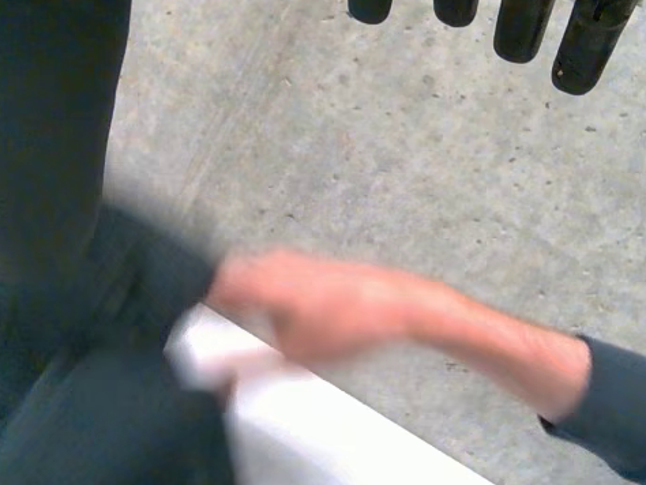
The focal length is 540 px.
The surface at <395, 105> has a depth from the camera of sixty-five centimetres.
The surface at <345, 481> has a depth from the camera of fifty-four centimetres.
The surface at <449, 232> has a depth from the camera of sixty-six centimetres.
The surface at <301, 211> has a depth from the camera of seventy centimetres.
